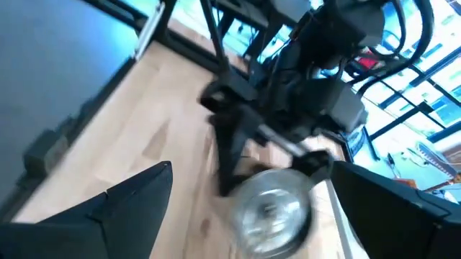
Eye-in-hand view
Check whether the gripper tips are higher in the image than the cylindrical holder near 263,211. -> yes
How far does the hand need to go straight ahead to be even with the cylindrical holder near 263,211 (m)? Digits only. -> 0.047
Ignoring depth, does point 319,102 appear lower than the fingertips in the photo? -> no
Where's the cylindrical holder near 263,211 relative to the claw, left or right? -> right
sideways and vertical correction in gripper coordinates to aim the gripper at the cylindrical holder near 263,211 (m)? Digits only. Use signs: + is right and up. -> [0.011, -0.065]
